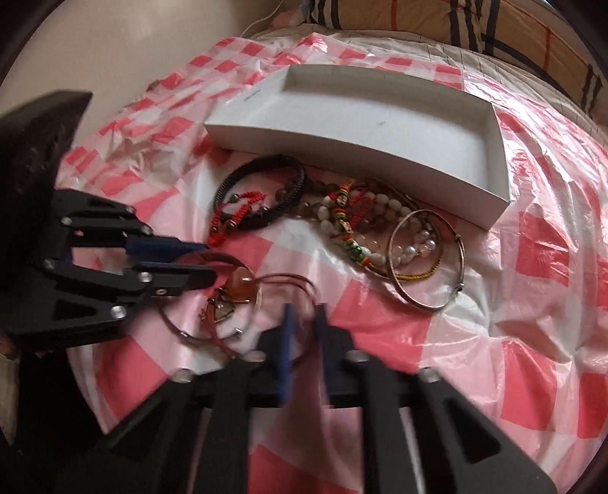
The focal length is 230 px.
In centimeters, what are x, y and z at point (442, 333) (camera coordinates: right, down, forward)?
(7.7, 4.4, 11.0)

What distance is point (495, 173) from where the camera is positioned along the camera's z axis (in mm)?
143

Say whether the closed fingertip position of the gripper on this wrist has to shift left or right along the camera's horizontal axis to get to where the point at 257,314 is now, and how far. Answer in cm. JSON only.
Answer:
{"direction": "left", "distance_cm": 2.8}

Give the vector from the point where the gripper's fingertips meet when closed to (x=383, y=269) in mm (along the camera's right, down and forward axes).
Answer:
(47, -27, 9)

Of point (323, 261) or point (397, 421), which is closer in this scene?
point (397, 421)

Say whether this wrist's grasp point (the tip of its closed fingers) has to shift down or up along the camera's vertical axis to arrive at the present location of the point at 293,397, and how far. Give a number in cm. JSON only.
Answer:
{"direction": "down", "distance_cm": 3.2}

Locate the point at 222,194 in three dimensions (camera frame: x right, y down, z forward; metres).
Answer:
(-0.072, -0.052, 0.189)

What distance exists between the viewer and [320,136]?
0.518ft

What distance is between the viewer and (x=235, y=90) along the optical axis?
29.6 centimetres

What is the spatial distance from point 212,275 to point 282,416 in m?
0.094

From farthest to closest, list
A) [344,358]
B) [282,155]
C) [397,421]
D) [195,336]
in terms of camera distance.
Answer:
1. [282,155]
2. [195,336]
3. [344,358]
4. [397,421]

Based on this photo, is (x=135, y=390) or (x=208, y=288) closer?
(x=135, y=390)

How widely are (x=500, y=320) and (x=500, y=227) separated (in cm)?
7.4

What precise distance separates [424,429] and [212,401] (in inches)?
2.76

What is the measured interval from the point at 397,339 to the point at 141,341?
0.143 m

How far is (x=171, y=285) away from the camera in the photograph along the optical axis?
11.8cm

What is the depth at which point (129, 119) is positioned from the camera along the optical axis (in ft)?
1.110

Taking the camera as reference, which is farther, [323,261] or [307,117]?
[307,117]

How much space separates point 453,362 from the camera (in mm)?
96

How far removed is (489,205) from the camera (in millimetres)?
121

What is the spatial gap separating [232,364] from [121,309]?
2.56 inches

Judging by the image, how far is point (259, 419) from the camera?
0.091 m

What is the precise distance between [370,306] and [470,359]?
0.068 meters

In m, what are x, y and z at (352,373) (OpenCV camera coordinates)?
(0.017, 0.042, 0.074)

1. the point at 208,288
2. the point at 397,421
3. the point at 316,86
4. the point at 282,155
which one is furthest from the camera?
the point at 316,86

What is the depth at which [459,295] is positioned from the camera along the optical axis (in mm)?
123

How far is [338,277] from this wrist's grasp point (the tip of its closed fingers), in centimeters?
3.1
